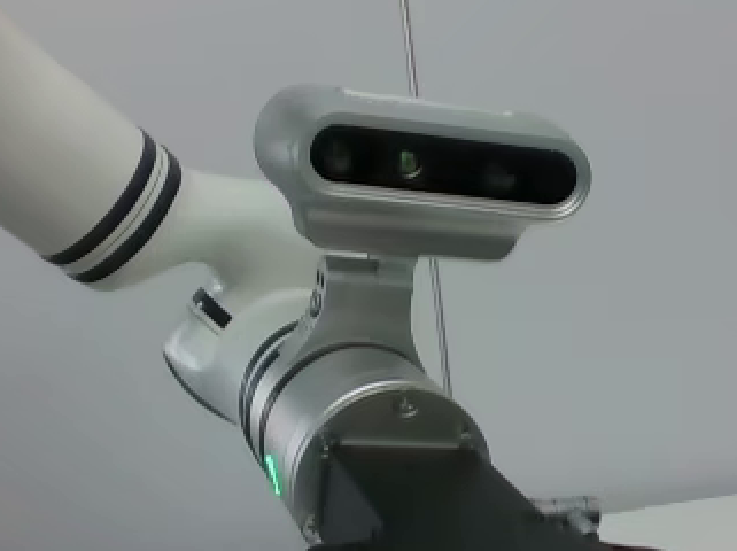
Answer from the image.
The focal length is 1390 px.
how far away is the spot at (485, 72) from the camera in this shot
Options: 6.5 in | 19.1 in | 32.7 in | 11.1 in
32.7 in
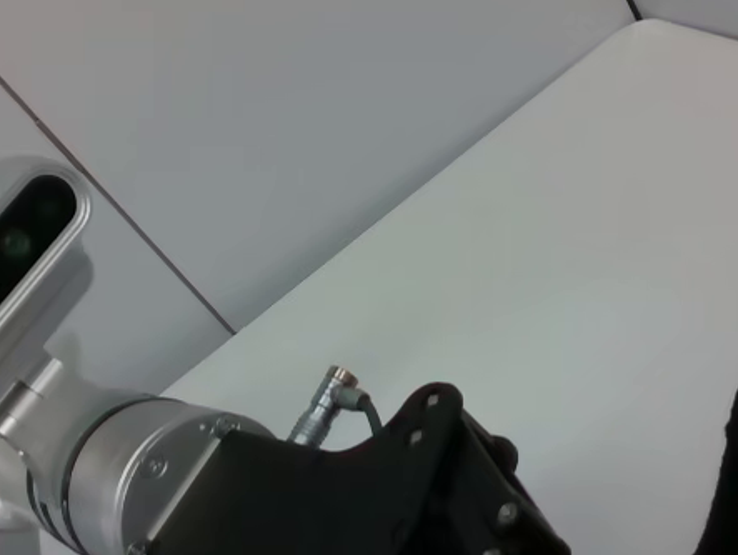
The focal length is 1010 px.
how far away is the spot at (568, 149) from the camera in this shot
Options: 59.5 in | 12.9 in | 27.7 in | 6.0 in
27.7 in
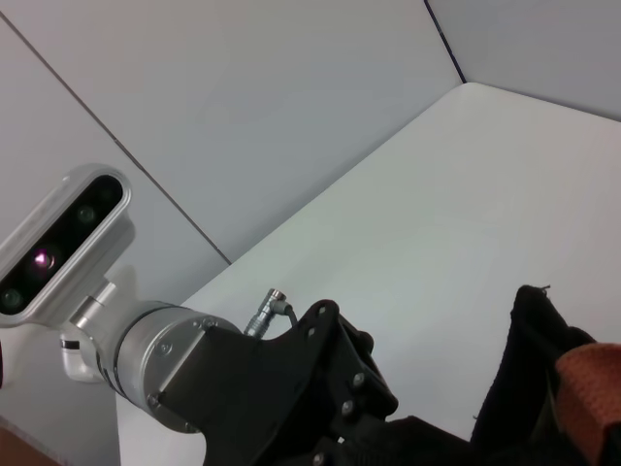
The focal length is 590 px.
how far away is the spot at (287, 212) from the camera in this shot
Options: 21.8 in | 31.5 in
31.5 in
